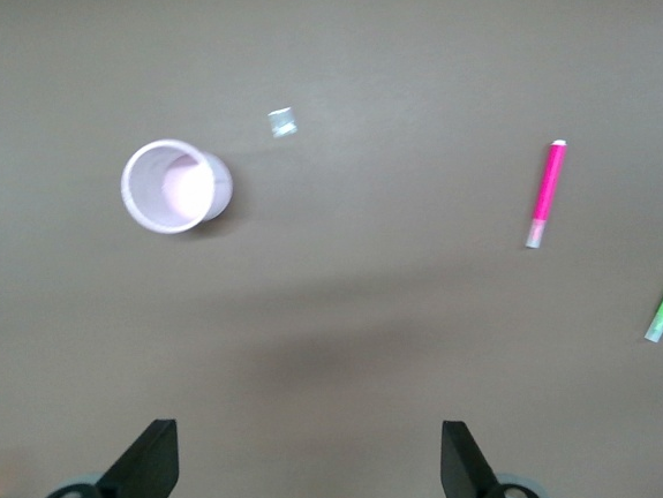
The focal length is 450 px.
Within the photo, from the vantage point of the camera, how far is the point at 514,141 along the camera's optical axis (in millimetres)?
533

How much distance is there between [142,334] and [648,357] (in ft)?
2.154

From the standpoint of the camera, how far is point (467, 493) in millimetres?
116

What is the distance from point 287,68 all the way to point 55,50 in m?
0.264

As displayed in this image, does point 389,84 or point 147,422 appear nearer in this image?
point 389,84

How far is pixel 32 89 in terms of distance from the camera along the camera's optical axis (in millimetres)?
522

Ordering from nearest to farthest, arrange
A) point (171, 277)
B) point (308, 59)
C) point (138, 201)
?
point (138, 201), point (308, 59), point (171, 277)

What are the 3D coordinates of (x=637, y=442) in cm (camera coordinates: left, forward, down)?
(-41.5, 58.7, 26.3)

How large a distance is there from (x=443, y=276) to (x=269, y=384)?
10.30 inches

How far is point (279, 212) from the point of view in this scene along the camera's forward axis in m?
0.543

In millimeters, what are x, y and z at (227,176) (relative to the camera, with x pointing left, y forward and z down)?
(120, 521, -83)

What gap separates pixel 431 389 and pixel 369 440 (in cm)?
10.8

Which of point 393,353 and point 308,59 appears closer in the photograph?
point 308,59

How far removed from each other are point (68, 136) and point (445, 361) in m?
0.535

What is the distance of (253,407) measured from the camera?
57.7 cm

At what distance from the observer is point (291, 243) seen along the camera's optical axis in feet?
1.799

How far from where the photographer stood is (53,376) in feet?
1.869

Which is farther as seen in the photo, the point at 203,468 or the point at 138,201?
the point at 203,468

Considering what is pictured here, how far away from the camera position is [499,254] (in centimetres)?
55.2

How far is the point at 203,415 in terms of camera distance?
57.8 centimetres

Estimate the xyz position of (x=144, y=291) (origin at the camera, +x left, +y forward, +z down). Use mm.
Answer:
(231, 555, 52)

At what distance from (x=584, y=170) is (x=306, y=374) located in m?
0.428

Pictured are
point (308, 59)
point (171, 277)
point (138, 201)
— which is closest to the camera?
point (138, 201)
